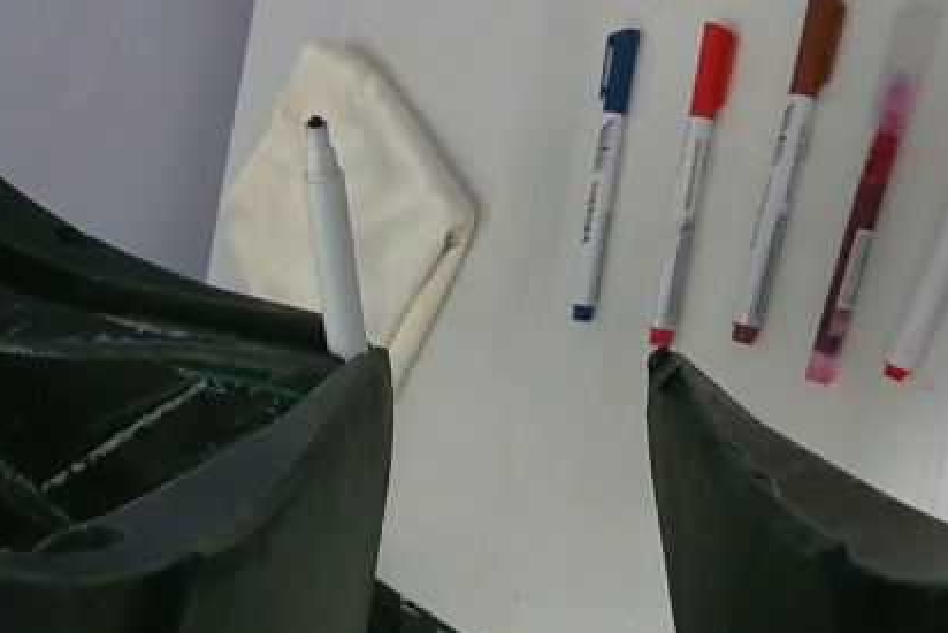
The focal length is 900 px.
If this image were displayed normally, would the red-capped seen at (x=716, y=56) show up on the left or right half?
Right

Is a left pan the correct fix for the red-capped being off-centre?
No

